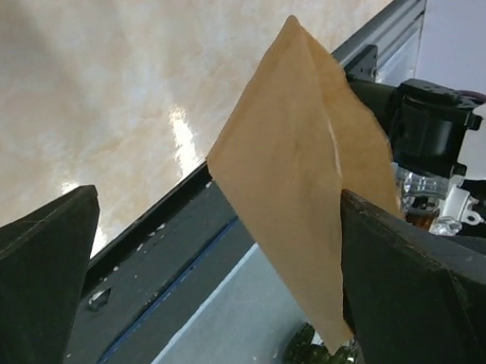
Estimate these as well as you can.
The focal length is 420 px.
Q1. Is the gripper to the left of the filter at (300,178) in the image?
1: No
2: Yes
A1. 2

Q2. Range to the filter at (300,178)?
1: 67.1 cm
2: 32.1 cm
3: 7.3 cm
4: 15.3 cm
A2. 4

